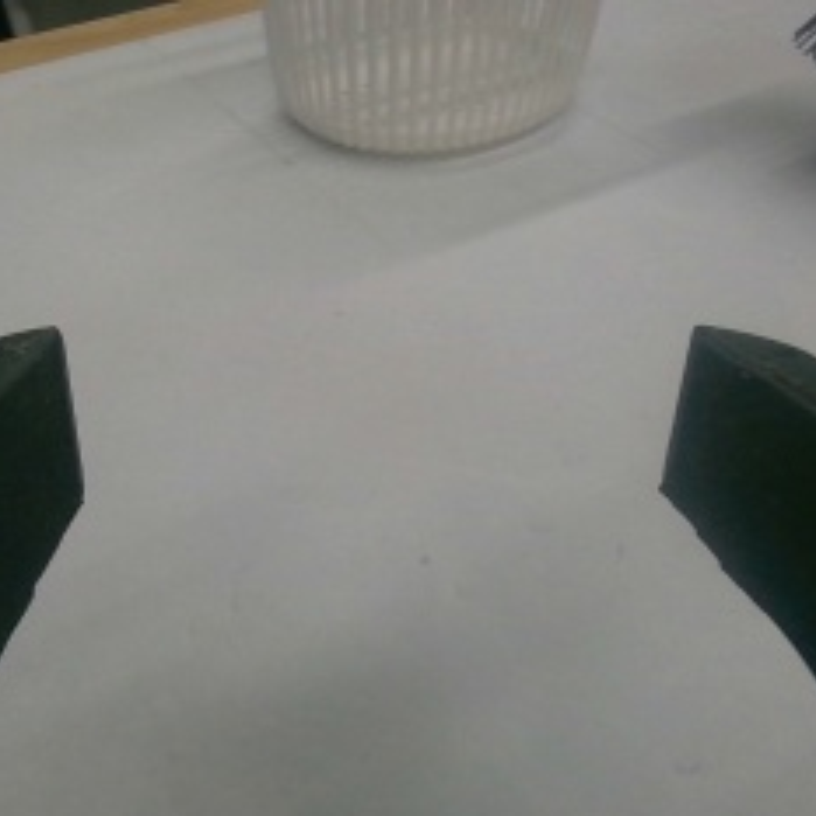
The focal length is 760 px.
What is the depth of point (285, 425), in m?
0.194
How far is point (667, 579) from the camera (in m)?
0.161
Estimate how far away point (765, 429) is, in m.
0.085
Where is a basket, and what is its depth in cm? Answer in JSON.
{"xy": [415, 78], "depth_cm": 26.0}
